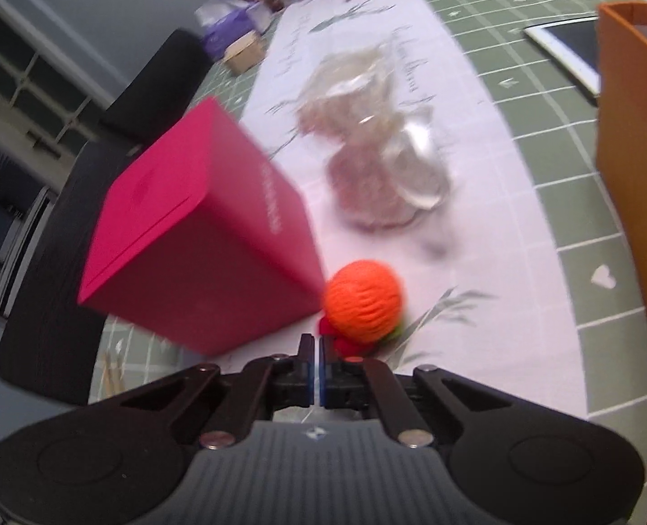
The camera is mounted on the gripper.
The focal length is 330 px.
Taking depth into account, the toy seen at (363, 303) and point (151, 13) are 1097 millimeters apart.
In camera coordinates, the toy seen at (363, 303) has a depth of 150 millimeters.
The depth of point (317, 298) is 209 millimeters.
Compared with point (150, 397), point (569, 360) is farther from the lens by 60 millimeters.
